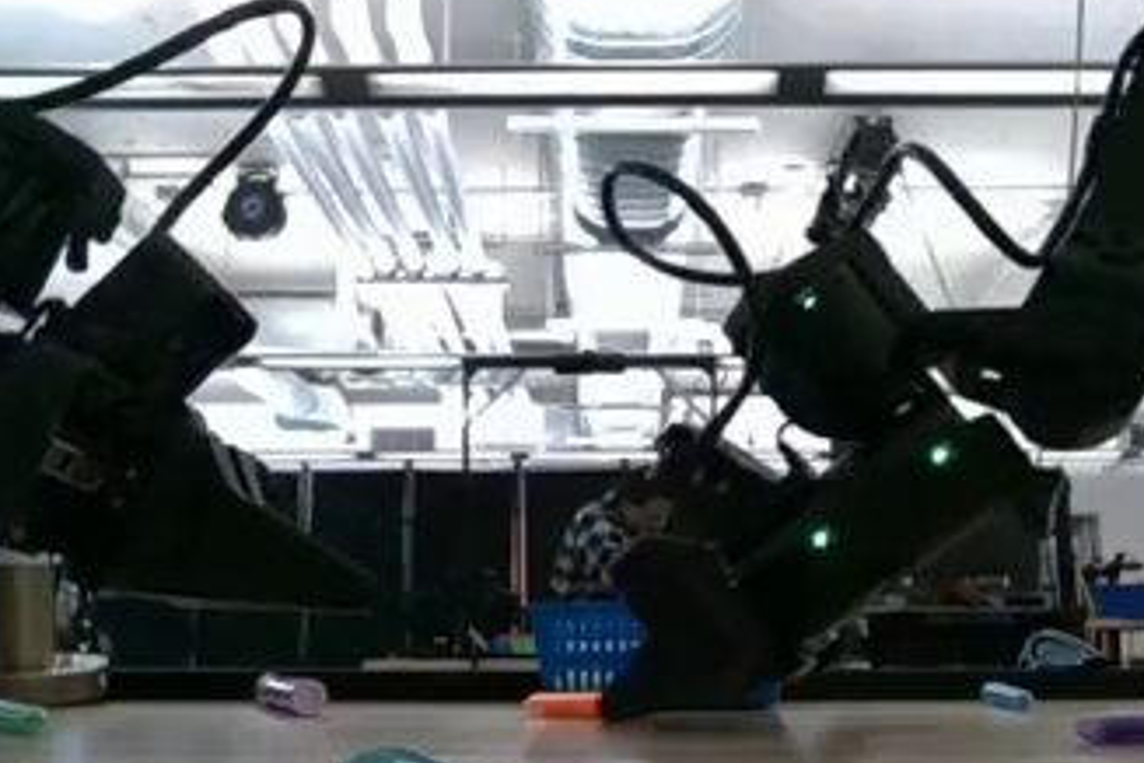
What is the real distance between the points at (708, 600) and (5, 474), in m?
0.241
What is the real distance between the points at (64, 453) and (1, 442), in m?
0.022
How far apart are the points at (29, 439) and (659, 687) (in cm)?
28.6
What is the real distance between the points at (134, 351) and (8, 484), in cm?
9.1
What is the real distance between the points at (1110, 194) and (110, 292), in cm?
37.4
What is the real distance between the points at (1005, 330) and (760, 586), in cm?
14.0
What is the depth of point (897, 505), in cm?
45.5
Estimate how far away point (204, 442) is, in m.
0.366
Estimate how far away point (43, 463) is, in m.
0.299
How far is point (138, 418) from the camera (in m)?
0.359
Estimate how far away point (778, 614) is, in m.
0.478
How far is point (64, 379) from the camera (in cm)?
30.0
